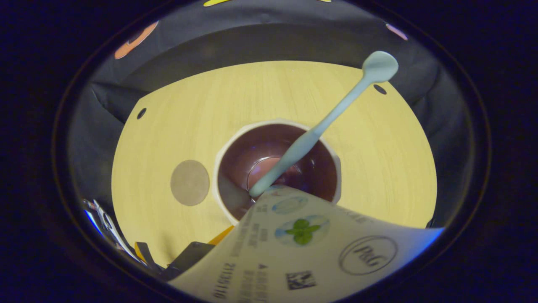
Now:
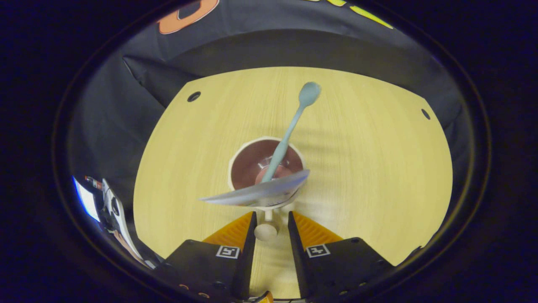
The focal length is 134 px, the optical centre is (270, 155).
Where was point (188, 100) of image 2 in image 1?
[137, 117]
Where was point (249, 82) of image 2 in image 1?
[181, 91]
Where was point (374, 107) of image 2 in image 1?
[305, 90]
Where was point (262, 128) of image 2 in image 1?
[181, 136]
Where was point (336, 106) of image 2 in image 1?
[252, 98]
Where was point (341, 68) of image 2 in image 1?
[273, 58]
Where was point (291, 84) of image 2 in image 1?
[213, 86]
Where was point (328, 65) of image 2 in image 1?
[258, 57]
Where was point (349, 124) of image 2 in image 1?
[263, 114]
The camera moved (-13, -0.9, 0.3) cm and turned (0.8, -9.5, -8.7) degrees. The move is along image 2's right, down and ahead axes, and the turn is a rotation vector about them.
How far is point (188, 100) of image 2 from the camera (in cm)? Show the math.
In image 1: (137, 117)
Lens distortion: too large to triangulate
Estimated depth ≈ 38.1 cm
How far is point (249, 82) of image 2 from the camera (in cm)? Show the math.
In image 1: (181, 91)
Lens distortion: too large to triangulate
Estimated depth ≈ 36.3 cm
